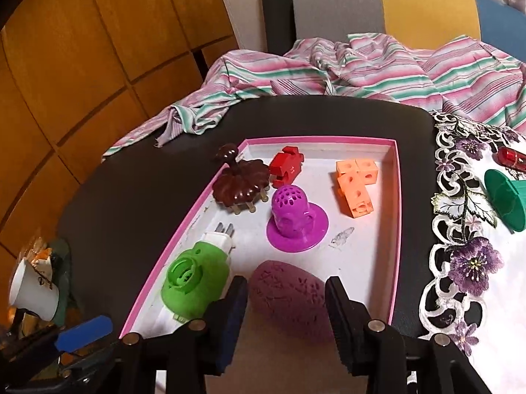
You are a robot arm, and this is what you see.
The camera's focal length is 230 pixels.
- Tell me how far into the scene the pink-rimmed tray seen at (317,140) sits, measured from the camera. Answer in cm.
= 24.8
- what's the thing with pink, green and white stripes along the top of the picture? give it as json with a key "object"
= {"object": "cloth"}
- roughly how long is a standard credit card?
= about 8.6 cm
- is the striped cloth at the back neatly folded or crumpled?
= it's crumpled and bunched up.
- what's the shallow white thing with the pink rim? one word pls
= tray
